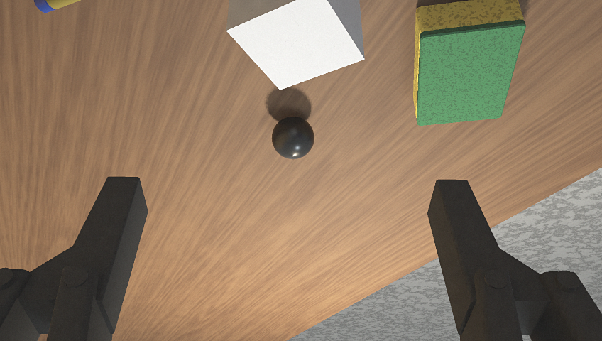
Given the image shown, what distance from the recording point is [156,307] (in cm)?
102.4

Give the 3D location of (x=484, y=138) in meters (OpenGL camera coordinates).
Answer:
(0.184, 0.032, -0.527)

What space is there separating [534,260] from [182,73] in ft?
8.419

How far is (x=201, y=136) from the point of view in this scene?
1.708 feet

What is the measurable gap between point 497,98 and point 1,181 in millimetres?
533

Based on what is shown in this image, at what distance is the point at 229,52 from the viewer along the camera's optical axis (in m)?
0.419

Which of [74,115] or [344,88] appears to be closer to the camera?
[344,88]

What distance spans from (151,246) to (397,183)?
37.5cm

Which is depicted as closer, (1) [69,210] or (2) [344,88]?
(2) [344,88]

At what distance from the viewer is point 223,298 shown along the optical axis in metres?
0.975

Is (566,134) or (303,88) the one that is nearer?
(303,88)

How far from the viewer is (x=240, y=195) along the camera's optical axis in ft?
2.055

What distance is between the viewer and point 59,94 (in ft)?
1.518

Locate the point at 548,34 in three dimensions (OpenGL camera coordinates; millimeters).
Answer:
(191, 105, -404)

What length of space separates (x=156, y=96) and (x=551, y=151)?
0.402 meters

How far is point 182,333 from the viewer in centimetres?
120.5

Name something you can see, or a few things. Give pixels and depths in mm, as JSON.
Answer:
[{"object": "ball", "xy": [292, 137], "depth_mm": 468}, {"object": "block", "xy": [297, 36], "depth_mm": 318}, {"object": "sponge", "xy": [465, 59], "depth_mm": 382}]

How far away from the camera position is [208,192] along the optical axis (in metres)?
0.621
